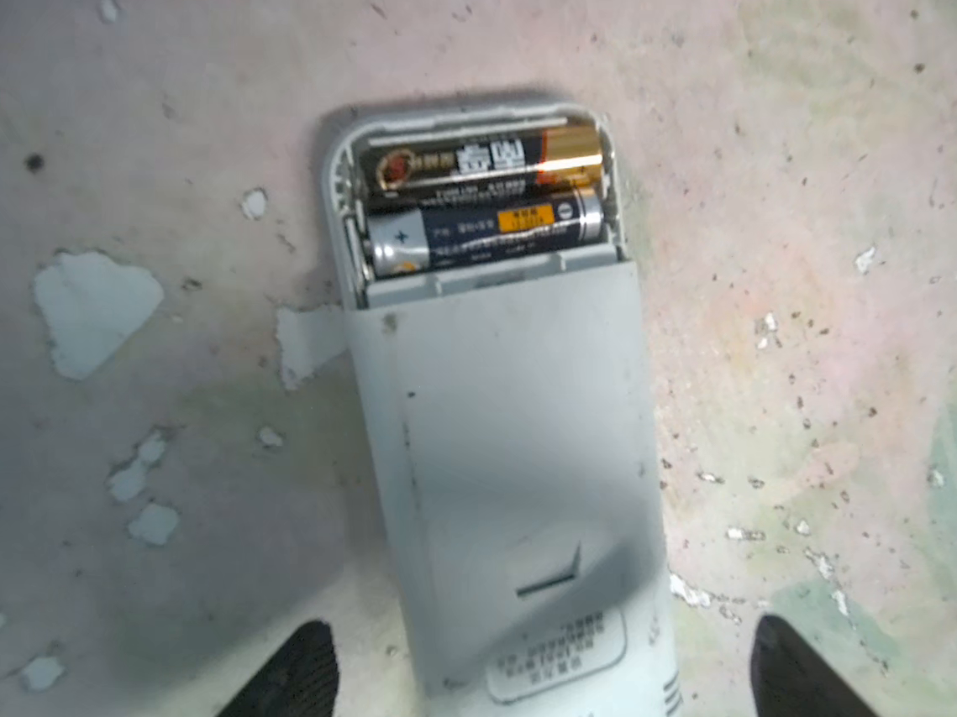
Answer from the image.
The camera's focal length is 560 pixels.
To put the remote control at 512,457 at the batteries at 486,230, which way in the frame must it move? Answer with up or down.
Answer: Up.
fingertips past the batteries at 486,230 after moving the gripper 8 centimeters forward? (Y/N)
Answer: Y.
